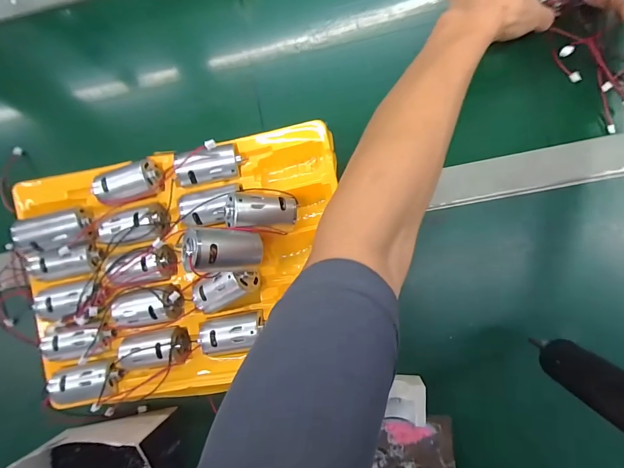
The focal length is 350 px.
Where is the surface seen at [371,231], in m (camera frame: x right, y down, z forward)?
(0.033, -0.001, 0.192)

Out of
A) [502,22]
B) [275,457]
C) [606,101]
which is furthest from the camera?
[606,101]

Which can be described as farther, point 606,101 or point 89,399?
point 606,101

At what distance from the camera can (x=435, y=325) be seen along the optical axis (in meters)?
0.405

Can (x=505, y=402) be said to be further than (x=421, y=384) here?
Yes

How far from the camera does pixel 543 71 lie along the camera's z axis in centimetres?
37.6

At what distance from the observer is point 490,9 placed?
0.290m

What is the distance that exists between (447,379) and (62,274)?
0.416 metres

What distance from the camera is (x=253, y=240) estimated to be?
287 mm

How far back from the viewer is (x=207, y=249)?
0.263m

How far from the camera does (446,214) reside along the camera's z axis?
1.350 ft

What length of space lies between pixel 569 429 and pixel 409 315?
7.39 inches

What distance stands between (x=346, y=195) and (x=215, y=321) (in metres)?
0.205

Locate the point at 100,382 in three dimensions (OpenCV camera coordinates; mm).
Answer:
(-199, 139, 330)

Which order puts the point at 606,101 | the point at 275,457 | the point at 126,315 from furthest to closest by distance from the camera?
the point at 606,101 > the point at 126,315 > the point at 275,457

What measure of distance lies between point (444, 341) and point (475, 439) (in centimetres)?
10.2

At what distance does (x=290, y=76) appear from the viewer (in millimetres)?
429

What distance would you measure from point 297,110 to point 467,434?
0.422 metres

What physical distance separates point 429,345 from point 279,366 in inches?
10.94

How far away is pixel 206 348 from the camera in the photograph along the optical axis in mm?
319

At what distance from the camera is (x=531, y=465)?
354mm

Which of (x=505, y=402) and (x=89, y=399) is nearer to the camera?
(x=89, y=399)

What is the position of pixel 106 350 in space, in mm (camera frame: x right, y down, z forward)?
(-201, 113, 343)
